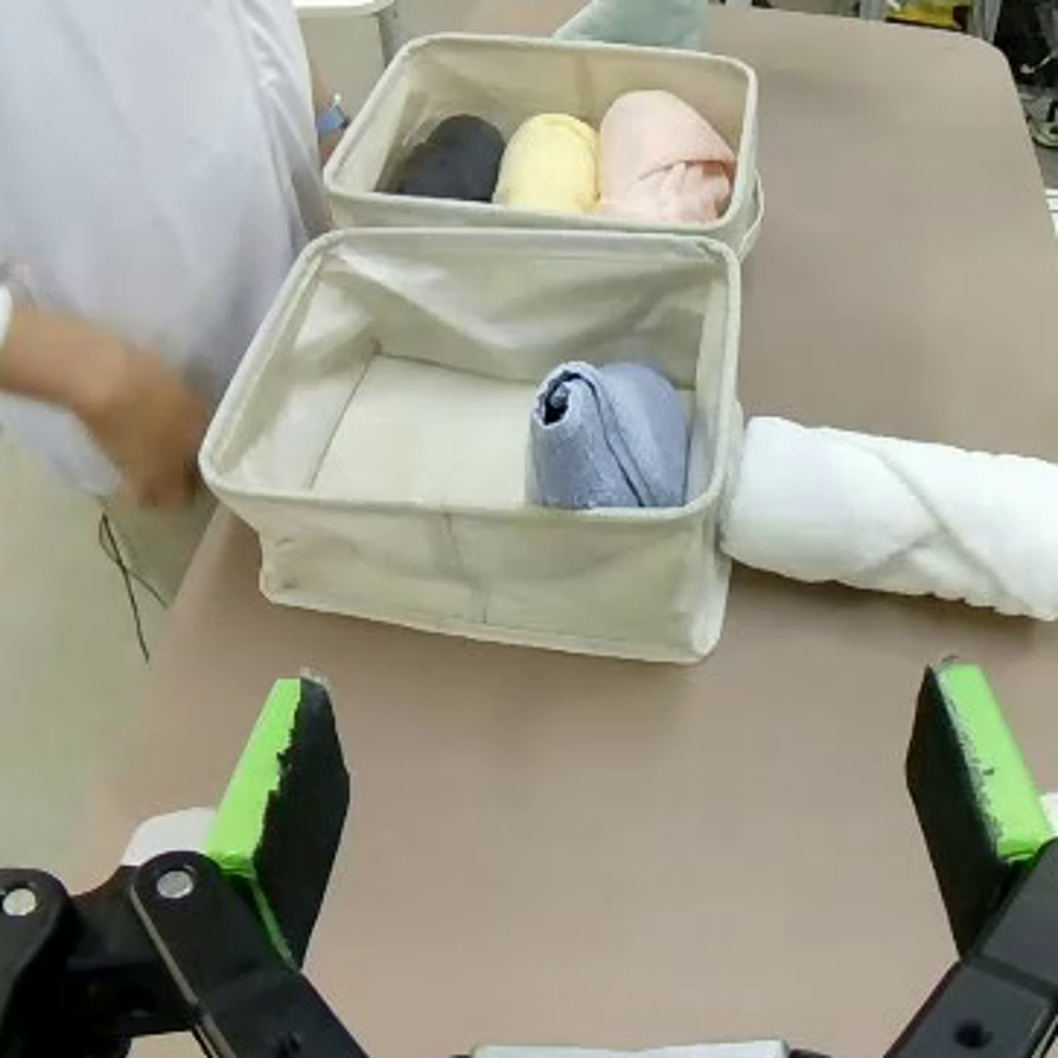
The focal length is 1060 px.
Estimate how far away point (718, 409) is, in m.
0.55
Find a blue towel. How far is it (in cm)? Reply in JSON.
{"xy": [607, 424], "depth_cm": 51.2}
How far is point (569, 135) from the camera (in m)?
0.80
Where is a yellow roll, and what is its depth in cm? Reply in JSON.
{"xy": [549, 170], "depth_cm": 75.7}
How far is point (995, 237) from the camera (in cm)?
85.0
